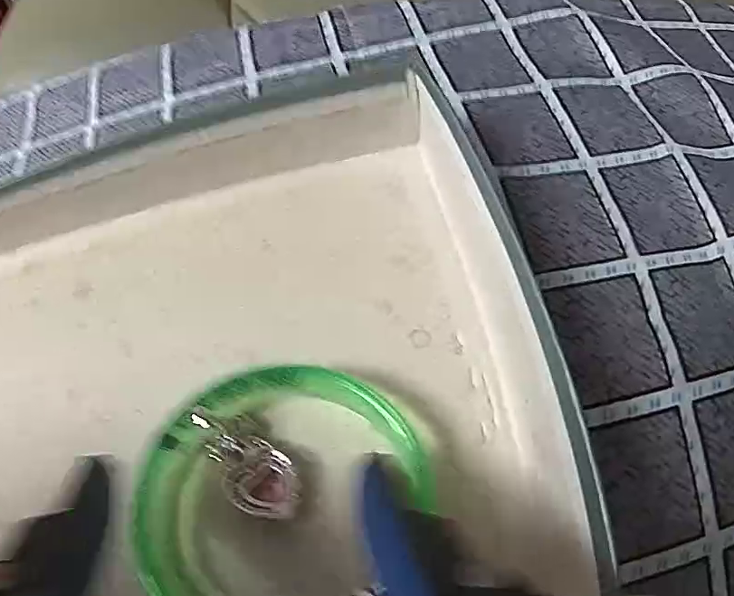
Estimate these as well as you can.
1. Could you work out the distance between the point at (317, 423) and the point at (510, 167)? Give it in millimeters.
109 millimeters
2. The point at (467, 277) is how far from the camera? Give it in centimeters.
16.4 centimeters
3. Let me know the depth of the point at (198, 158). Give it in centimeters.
17.7 centimeters
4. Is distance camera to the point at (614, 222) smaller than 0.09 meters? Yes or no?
No
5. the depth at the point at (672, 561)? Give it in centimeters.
12.1 centimeters
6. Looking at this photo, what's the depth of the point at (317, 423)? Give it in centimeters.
14.6 centimeters
